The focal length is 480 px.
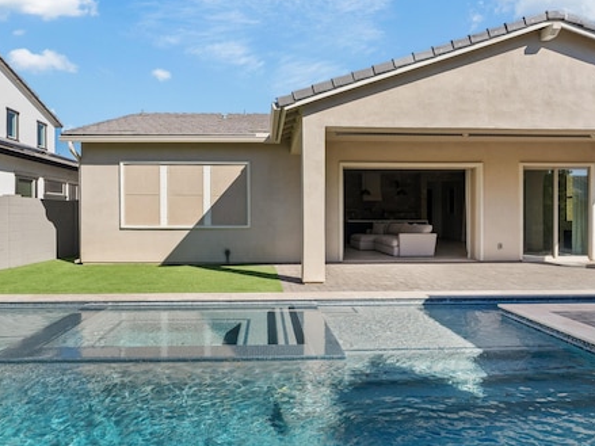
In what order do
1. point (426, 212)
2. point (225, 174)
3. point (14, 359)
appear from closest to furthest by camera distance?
point (14, 359), point (225, 174), point (426, 212)

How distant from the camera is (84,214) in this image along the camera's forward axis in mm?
13019

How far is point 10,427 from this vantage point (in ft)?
12.9

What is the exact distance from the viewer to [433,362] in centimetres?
563

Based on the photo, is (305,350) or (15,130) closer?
(305,350)

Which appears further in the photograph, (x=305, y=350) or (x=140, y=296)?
(x=140, y=296)

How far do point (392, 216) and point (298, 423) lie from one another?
18613mm

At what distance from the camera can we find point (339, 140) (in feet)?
42.7

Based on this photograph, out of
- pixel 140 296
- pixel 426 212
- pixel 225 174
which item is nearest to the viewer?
pixel 140 296

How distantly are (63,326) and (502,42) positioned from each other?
939 centimetres

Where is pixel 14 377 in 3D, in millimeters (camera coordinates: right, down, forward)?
(-2997, 1630, 4970)

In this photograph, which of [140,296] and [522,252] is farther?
[522,252]

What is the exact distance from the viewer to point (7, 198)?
486 inches

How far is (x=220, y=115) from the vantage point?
16.6m

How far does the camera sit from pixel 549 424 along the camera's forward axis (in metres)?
4.16

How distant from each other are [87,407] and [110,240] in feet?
31.1

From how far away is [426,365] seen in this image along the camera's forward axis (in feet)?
18.2

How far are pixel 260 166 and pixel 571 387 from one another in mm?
9645

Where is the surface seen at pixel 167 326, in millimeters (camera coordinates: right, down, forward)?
(-1939, 1525, 7054)

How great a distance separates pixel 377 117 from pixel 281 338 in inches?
200

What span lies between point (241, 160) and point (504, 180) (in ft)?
24.3

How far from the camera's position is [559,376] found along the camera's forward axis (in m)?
5.29

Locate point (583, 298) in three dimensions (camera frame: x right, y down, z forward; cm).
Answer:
(508, 134, 876)
